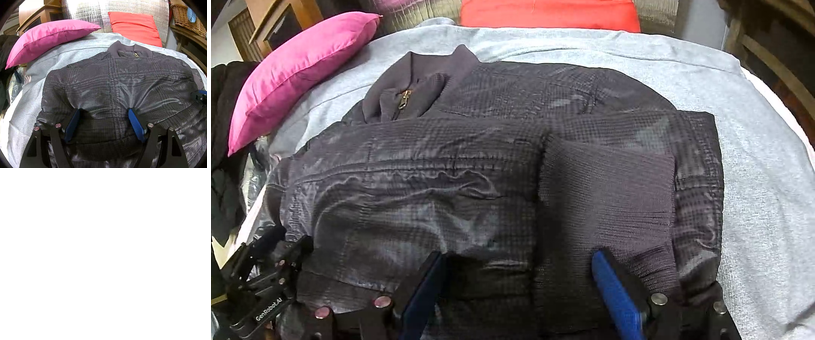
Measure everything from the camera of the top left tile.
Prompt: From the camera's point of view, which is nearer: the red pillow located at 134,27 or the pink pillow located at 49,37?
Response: Should be the pink pillow.

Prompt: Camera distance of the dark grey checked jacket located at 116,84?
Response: Somewhere near 12.8 cm.

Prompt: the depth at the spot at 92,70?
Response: Roughly 15.4 cm.

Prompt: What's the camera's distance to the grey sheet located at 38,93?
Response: That's 18.6 cm.

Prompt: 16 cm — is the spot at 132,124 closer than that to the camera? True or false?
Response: true

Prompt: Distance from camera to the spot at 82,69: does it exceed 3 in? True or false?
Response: true

